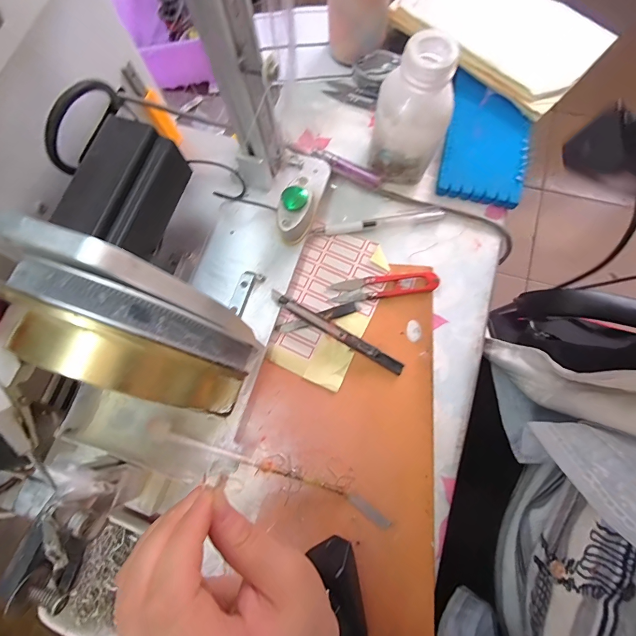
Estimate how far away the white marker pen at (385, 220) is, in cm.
35.5
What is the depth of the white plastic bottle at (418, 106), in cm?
31.1
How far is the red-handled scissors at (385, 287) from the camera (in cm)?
33.8
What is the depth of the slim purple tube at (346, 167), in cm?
36.6
